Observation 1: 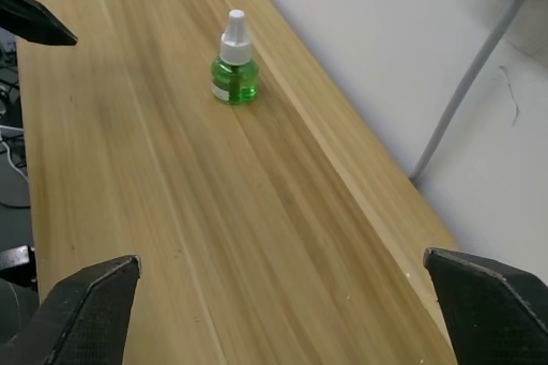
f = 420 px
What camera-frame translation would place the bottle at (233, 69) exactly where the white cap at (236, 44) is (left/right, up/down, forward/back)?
right: 0.2 cm, then up: 1.5 cm, then back: 1.6 cm

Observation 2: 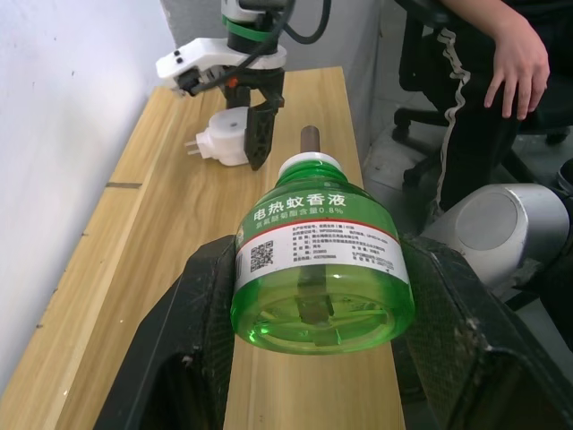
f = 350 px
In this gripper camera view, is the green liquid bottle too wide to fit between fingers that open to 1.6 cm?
yes

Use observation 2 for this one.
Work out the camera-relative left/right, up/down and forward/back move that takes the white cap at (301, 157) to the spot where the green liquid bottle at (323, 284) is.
right: 0.3 cm, then down: 2.9 cm, then back: 2.8 cm

